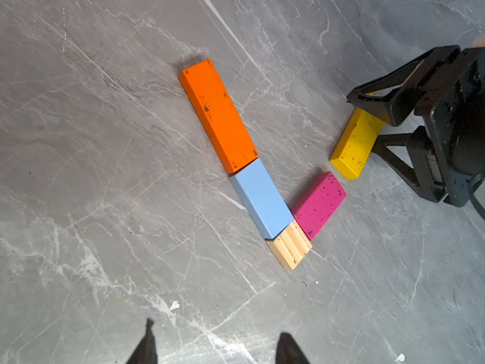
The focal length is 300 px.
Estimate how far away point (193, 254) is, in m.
0.242
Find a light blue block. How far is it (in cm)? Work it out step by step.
Position in the image: (253, 186)
Edges: (244, 168), (281, 231)
Apparent span = √((281 − 244)² + (231 − 168)²) = 73 px
True span ≈ 6.0 cm
Depth = focal length × true span / apparent span = 300 × 6.0 / 73 = 24.7 cm
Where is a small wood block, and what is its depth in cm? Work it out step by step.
Position in the image: (289, 247)
Edges: (276, 257), (305, 236)
Apparent span = √((305 − 276)² + (257 − 236)²) = 36 px
True span ≈ 3.2 cm
Depth = focal length × true span / apparent span = 300 × 3.2 / 36 = 26.7 cm
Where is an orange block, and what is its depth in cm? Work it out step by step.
Position in the image: (200, 77)
Edges: (193, 66), (244, 166)
Apparent span = √((244 − 193)² + (166 − 66)²) = 112 px
True span ≈ 8.8 cm
Depth = focal length × true span / apparent span = 300 × 8.8 / 112 = 23.6 cm
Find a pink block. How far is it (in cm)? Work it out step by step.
Position in the image: (313, 210)
Edges: (304, 192), (331, 215)
Apparent span = √((331 − 304)² + (215 − 192)²) = 35 px
True span ≈ 3.3 cm
Depth = focal length × true span / apparent span = 300 × 3.3 / 35 = 28.3 cm
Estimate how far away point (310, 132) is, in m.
0.302
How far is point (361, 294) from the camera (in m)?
0.300
